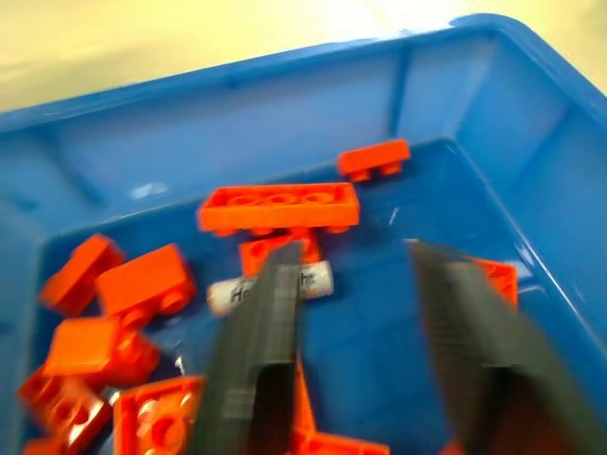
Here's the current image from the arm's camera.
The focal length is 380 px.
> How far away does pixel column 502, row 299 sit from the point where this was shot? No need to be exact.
7 centimetres
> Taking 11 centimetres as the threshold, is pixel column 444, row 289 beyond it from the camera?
No
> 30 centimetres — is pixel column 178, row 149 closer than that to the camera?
Yes
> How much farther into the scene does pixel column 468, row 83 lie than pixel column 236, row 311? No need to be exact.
11 centimetres
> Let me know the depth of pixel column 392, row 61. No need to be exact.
16 centimetres
